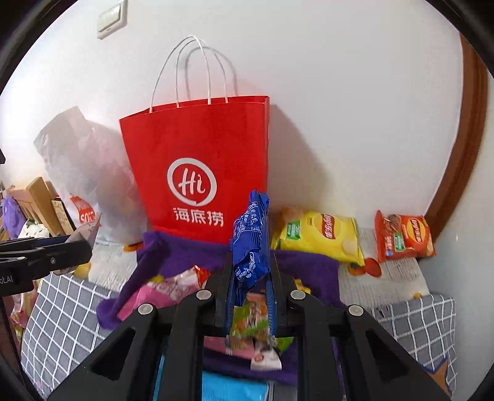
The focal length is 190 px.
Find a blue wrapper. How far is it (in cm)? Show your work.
Pixel: (249, 244)
Endpoints: (230, 248), (268, 247)
Size in pixels = sqrt((268 - 230)^2 + (248 - 247)^2) = 38 px
Physical size: about 2.1 cm
Distance = focal length * physical size / size in pixels = 190 * 2.1 / 38 = 10.5 cm
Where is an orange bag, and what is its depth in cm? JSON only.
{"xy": [402, 236], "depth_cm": 32.7}
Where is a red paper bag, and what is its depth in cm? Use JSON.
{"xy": [198, 158], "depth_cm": 25.1}
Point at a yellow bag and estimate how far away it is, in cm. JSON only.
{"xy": [330, 236], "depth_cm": 34.4}
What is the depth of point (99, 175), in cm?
26.6
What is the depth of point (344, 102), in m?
0.26
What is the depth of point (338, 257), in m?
0.32
